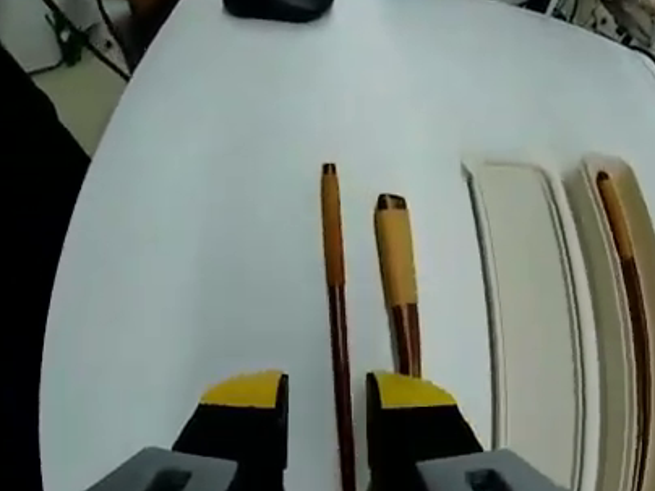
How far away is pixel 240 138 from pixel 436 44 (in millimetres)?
169

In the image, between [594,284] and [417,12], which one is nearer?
[594,284]

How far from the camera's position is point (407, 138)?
0.186m

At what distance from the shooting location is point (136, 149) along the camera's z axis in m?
0.182

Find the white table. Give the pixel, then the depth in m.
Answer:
(205,167), 0.177 m

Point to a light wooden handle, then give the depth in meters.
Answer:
(394, 256), 0.153 meters

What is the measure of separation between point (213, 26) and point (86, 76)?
169.2cm

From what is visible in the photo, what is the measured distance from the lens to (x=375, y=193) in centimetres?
17.2

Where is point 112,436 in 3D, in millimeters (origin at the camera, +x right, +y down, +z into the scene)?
(-101, 94, 122)

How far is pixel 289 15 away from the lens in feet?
0.746

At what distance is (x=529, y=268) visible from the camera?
156mm

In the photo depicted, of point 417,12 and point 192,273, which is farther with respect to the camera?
point 417,12

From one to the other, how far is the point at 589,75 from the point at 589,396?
0.284 meters

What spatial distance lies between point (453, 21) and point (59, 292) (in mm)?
355

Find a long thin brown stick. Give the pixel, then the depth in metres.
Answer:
(336, 264), 0.154 metres

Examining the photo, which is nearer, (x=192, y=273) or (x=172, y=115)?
(x=192, y=273)

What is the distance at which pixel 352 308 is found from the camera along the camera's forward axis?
0.150 metres

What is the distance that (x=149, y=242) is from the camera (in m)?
0.160

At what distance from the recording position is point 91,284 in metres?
0.150

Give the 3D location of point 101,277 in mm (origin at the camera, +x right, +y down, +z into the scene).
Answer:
(-118, 19, 151)
